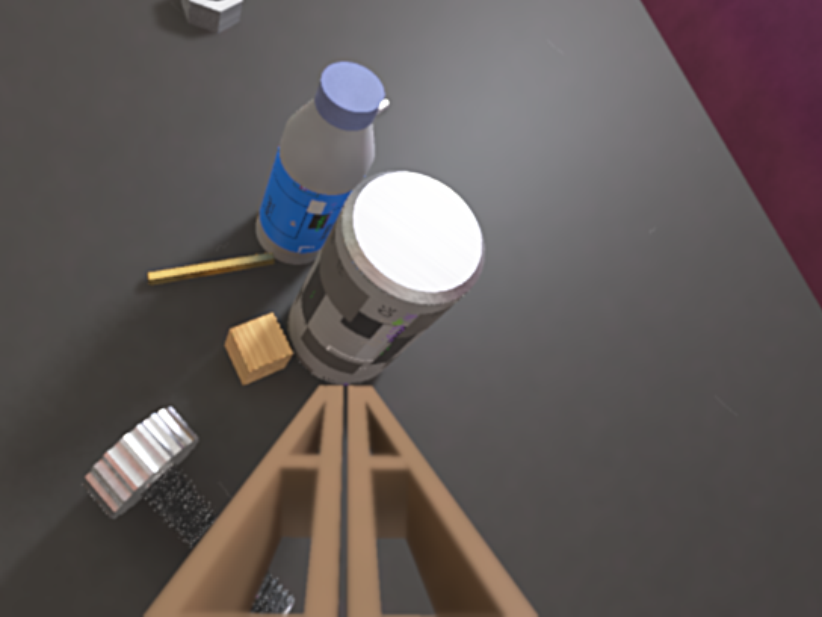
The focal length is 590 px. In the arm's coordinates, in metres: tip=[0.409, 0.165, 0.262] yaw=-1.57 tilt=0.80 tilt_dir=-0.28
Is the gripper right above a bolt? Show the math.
Bolt: pixel (166, 489)
Going straight down, the gripper lands at: (218, 520)
Gap right in the image ≈ -0.027 m
Gap up in the image ≈ 0.009 m
Image right, in the arm's axes = (cos(yaw), sin(yaw)) = (cos(-1.57), sin(-1.57)) = (0.001, -1.000)
Image up, in the arm's axes = (-sin(yaw), cos(yaw)) = (1.000, 0.001)
Move = gap right · image right + gap up · image up = -0.027 · (0.001, -1.000) + 0.009 · (1.000, 0.001) = (0.009, 0.027) m
New position = tip + move = (0.409, 0.165) + (0.009, 0.027) = (0.418, 0.192) m
Length of the move = √(0.009² + 0.027²) = 0.028 m
Lined up (within 0.02 m)? 0.028 ≥ 0.02, so no
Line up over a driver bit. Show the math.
Driver bit: pixel (210, 268)
Going straight down, the gripper lands at: (218, 520)
Gap right in the image ≈ -0.021 m
Gap up in the image ≈ 0.131 m
Image right, in the arm's axes = (cos(yaw), sin(yaw)) = (cos(-1.57), sin(-1.57)) = (0.001, -1.000)
Image up, in the arm's axes = (-sin(yaw), cos(yaw)) = (1.000, 0.001)
Move = gap right · image right + gap up · image up = -0.021 · (0.001, -1.000) + 0.131 · (1.000, 0.001) = (0.131, 0.021) m
New position = tip + move = (0.409, 0.165) + (0.131, 0.021) = (0.540, 0.186) m
Length of the move = √(0.131² + 0.021²) = 0.133 m
Lined up before the move (within 0.02 m)? 0.133 ≥ 0.02, so no
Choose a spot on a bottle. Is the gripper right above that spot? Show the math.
Bottle: pixel (319, 164)
Going straight down, the gripper lands at: (218, 520)
Gap right in the image ≈ 0.020 m
Gap up in the image ≈ 0.150 m
Image right, in the arm's axes = (cos(yaw), sin(yaw)) = (cos(-1.57), sin(-1.57)) = (0.001, -1.000)
Image up, in the arm's axes = (-sin(yaw), cos(yaw)) = (1.000, 0.001)
Move = gap right · image right + gap up · image up = 0.020 · (0.001, -1.000) + 0.150 · (1.000, 0.001) = (0.150, -0.020) m
New position = tip + move = (0.409, 0.165) + (0.150, -0.020) = (0.559, 0.145) m
Length of the move = √(0.150² + (-0.020)²) = 0.151 m
Lined up (within 0.02 m)? 0.151 ≥ 0.02, so no
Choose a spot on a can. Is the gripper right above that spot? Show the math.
Can: pixel (384, 275)
Going straight down, the gripper lands at: (218, 520)
Gap right in the image ≈ 0.043 m
Gap up in the image ≈ 0.080 m
Image right, in the arm's axes = (cos(yaw), sin(yaw)) = (cos(-1.57), sin(-1.57)) = (0.001, -1.000)
Image up, in the arm's axes = (-sin(yaw), cos(yaw)) = (1.000, 0.001)
Move = gap right · image right + gap up · image up = 0.043 · (0.001, -1.000) + 0.080 · (1.000, 0.001) = (0.080, -0.043) m
New position = tip + move = (0.409, 0.165) + (0.080, -0.043) = (0.489, 0.122) m
Length of the move = √(0.080² + (-0.043)²) = 0.091 m
Lined up (within 0.02 m)? 0.091 ≥ 0.02, so no
